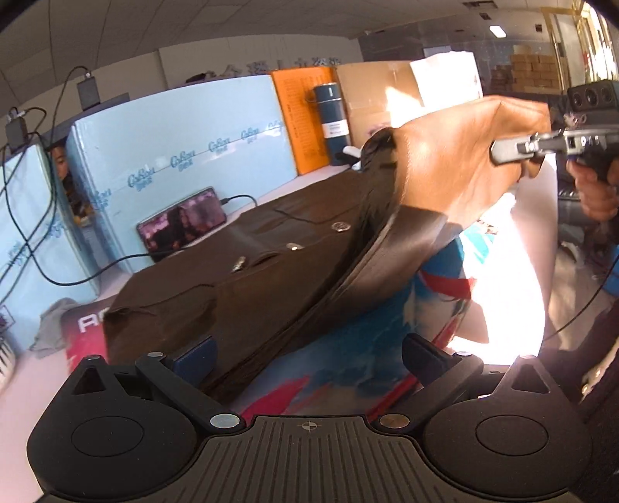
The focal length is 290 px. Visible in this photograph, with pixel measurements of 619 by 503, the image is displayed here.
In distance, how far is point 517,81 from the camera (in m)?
2.84

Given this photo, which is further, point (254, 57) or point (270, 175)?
point (254, 57)

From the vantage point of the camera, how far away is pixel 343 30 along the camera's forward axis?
411.7cm

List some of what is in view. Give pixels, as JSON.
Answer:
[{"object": "jacket", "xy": [271, 279]}, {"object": "tabletop", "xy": [23, 387]}]

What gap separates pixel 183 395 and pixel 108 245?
0.48m

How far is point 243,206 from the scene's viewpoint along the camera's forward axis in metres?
0.56

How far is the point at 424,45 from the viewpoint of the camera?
4.06m

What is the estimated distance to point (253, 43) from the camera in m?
3.58

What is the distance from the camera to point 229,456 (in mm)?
48

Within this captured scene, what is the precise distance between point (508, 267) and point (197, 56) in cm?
461.7

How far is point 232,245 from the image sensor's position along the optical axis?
1.177ft

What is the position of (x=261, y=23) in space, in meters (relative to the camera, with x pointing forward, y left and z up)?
(3.134, 0.735, 3.606)

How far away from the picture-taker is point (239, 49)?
3.50 meters

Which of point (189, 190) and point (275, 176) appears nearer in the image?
point (189, 190)

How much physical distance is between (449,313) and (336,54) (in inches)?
239.03

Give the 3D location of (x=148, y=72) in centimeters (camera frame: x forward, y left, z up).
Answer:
(284.6, 223.8, 267.2)

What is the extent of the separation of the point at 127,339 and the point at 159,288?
8.4cm

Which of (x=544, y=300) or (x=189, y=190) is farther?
(x=189, y=190)
